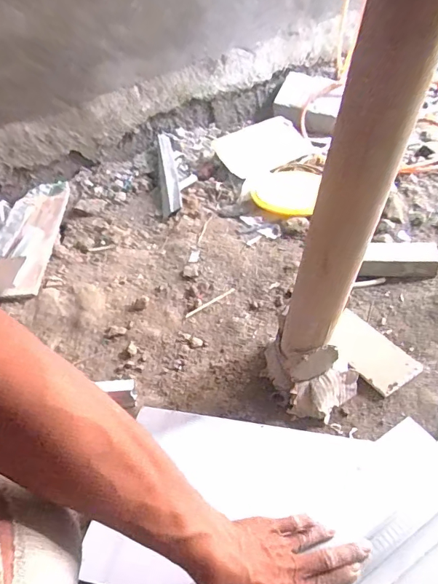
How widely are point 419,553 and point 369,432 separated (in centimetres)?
16.8

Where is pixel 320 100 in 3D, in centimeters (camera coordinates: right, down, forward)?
(29.2, -53.8, 129.1)

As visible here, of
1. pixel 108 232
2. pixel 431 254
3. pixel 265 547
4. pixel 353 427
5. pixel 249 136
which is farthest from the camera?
pixel 249 136

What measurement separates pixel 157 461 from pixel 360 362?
0.44 m

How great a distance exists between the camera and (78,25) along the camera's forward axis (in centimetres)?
106.5

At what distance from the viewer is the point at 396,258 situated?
780 millimetres

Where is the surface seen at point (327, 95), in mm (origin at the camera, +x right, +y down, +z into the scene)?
(317, -560, 1311)

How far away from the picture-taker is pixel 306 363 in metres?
0.56

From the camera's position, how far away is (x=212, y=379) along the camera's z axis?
2.175 ft

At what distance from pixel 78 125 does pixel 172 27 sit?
322 mm

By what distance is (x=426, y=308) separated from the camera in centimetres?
71.0

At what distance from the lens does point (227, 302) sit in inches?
31.25

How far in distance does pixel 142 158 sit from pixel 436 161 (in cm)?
76.7

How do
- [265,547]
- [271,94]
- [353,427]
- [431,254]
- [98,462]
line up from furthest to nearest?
[271,94]
[431,254]
[353,427]
[265,547]
[98,462]

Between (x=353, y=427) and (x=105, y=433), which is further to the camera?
(x=353, y=427)

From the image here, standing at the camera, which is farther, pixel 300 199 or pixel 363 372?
pixel 300 199

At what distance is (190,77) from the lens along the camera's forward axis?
122.2 cm

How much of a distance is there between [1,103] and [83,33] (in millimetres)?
240

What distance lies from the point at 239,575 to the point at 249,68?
130.1cm

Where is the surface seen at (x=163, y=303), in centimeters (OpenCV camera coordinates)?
(-10.0, 2.3, 80.8)

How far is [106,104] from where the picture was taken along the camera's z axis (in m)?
1.15

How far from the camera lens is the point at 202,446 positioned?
1.788 ft
